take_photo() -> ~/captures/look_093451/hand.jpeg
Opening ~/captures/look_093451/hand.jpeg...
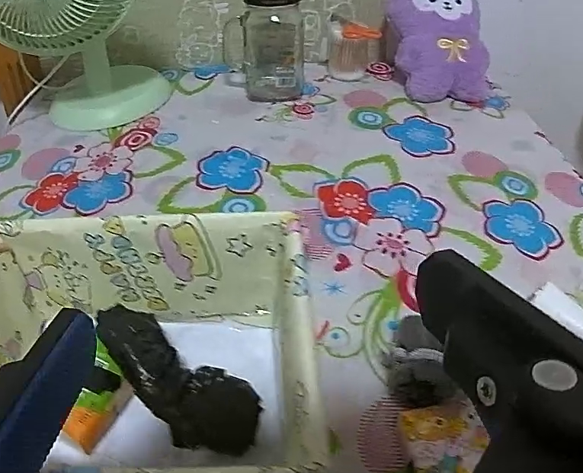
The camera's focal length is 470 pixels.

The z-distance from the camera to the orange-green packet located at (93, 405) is 23.5 cm.
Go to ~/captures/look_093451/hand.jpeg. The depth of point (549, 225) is 40.0 cm.
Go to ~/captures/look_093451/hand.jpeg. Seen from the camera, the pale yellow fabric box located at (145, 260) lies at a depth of 27.2 cm.
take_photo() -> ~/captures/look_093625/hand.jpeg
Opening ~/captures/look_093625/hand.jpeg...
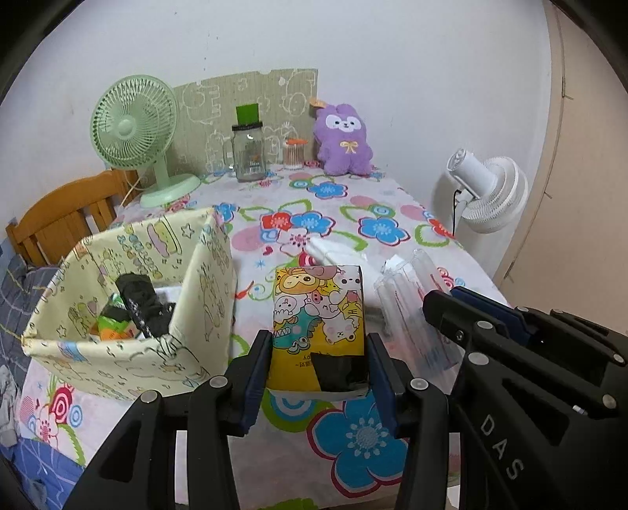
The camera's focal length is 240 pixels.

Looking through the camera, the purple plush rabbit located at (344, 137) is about 51.1 cm away.
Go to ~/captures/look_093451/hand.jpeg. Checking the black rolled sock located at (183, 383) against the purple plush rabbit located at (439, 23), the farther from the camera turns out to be the purple plush rabbit.
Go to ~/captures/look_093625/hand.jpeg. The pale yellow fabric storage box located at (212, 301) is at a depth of 17.1 cm.
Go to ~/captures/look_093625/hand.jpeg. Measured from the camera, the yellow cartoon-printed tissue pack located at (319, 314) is 11.8 cm away.
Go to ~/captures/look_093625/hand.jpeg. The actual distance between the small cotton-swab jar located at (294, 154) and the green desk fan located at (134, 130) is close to 39.6 cm.
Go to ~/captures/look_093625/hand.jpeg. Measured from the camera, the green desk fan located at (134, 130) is 30.5 cm away.
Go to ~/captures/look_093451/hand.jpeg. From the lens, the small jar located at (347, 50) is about 60.3 cm away.
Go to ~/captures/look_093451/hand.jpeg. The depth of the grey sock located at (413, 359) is 25.9 cm.
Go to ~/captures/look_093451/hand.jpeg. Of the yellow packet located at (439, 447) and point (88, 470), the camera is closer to point (88, 470).
